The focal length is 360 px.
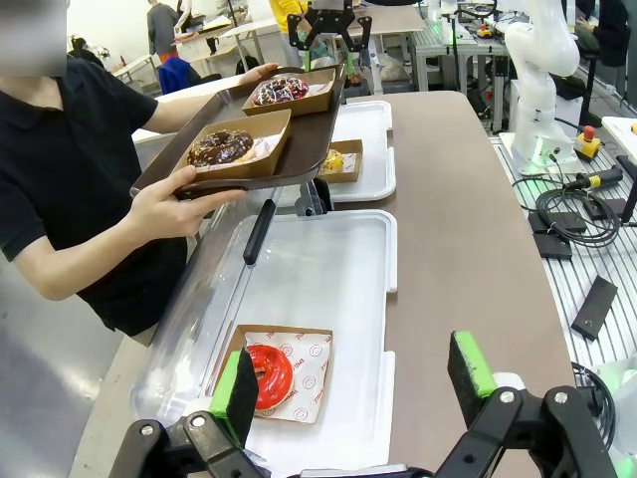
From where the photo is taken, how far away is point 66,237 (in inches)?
19.13

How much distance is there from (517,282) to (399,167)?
36.0 cm

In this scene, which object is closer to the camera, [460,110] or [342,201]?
[342,201]

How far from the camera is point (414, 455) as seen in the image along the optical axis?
0.358m

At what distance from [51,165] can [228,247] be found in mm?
331

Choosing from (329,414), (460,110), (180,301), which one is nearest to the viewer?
(329,414)

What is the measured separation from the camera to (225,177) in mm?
420

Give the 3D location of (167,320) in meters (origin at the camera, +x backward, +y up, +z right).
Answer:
(-0.521, -0.113, -0.221)

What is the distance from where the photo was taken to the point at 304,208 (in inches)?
26.01

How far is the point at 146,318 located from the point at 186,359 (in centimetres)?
22.0

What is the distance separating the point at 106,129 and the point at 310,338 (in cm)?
48.1

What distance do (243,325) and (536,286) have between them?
1.506 ft

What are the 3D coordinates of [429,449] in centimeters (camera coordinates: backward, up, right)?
(-36.0, -23.6, 13.8)

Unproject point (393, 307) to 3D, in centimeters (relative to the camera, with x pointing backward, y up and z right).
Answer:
(-50.7, -8.7, 11.9)

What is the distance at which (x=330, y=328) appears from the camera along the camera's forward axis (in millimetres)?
488

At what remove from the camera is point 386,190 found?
68.0 cm

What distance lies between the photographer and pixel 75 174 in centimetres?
47.8

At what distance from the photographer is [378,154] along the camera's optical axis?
792mm

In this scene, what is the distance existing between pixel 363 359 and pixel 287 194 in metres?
0.375

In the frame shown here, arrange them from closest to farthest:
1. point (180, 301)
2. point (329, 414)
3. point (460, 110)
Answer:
point (329, 414)
point (180, 301)
point (460, 110)

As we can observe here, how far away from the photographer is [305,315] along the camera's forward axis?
50.3 centimetres
